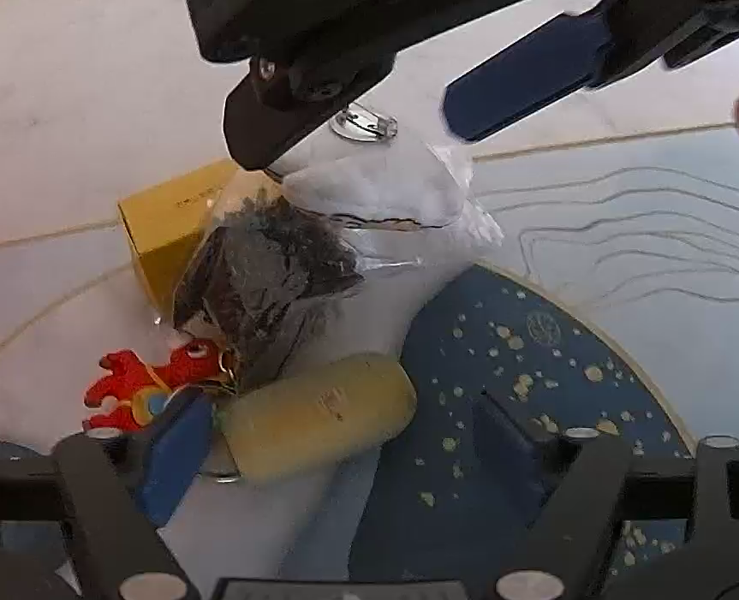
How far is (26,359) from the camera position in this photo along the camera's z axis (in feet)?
0.644

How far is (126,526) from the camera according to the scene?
0.074 meters

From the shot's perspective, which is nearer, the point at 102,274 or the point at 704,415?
the point at 704,415

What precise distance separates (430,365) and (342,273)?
0.041 metres

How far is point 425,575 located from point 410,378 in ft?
0.199

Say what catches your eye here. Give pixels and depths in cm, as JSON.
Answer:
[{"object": "yellow box", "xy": [170, 234], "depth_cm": 18.6}, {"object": "tan capsule-shaped case", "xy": [324, 414], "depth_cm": 16.4}]

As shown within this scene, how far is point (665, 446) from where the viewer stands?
0.565 feet

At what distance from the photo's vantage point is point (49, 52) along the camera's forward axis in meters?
0.337

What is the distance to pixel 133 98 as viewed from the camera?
0.296 meters

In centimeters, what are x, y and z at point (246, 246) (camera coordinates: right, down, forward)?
(-3.3, -1.4, 17.0)

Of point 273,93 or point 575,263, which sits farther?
point 575,263

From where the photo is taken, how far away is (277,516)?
0.164 metres

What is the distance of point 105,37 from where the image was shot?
0.344 metres

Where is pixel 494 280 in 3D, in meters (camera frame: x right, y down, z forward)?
(0.042, -0.006, 0.215)

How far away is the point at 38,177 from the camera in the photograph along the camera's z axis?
25.8cm

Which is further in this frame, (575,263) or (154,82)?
(154,82)

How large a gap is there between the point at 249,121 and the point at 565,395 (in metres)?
0.123

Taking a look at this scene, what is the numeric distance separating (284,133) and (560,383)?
0.118 meters
